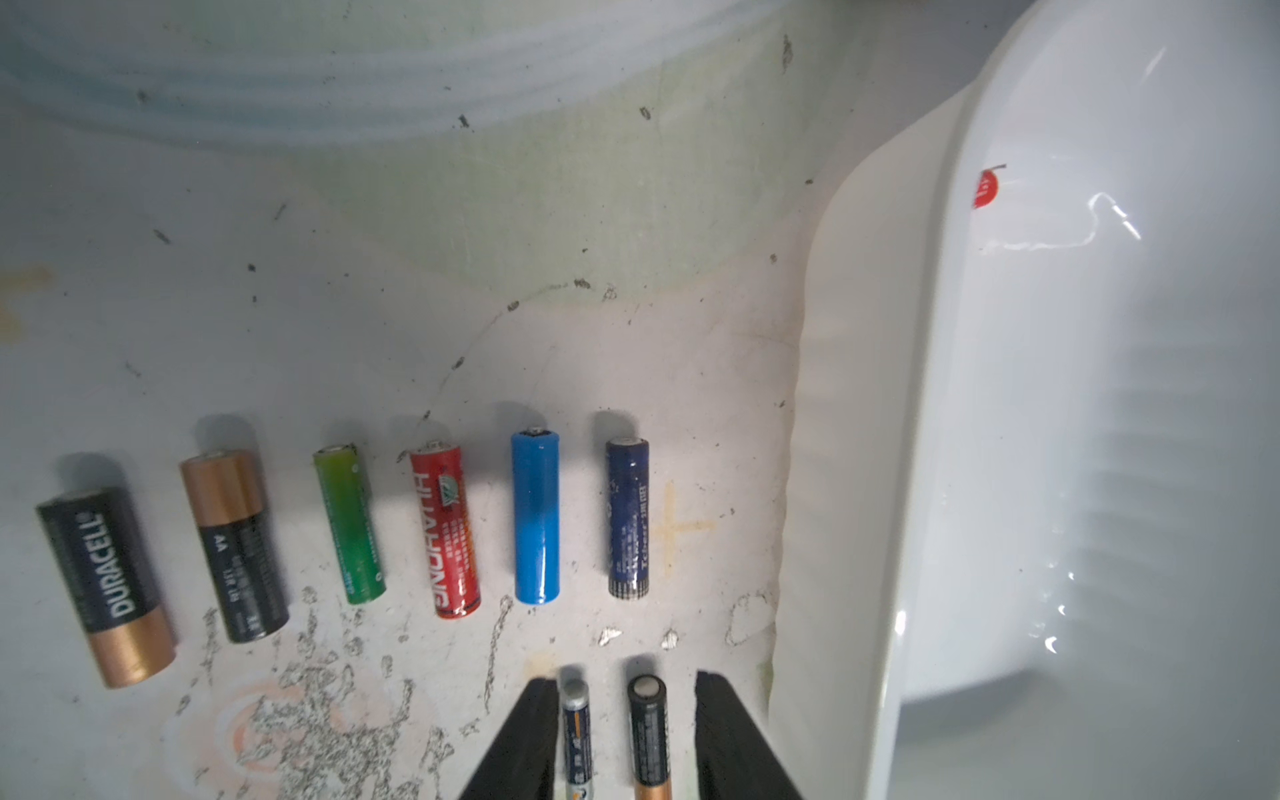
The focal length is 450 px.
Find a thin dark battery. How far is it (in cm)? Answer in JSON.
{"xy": [575, 704], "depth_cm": 14.9}
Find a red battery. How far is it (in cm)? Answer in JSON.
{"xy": [437, 462], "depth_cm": 12.3}
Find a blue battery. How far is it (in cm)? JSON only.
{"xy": [535, 445], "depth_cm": 12.8}
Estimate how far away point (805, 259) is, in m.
0.145
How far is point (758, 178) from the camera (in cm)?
13.8
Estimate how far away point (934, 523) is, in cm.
17.0
